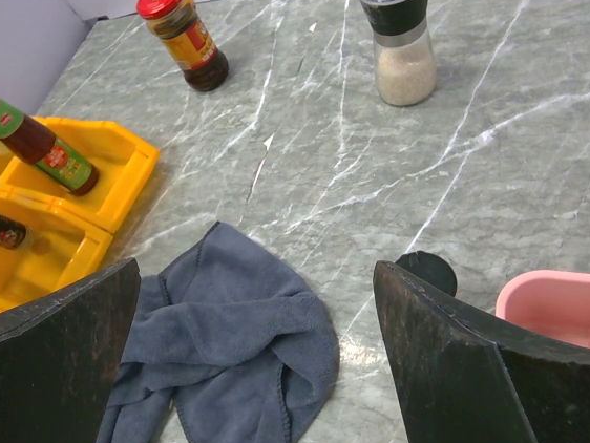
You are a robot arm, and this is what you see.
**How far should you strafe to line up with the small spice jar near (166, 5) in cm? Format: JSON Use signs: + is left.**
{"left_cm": 11.6}

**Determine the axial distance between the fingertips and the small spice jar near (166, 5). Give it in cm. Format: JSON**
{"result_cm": 41.3}

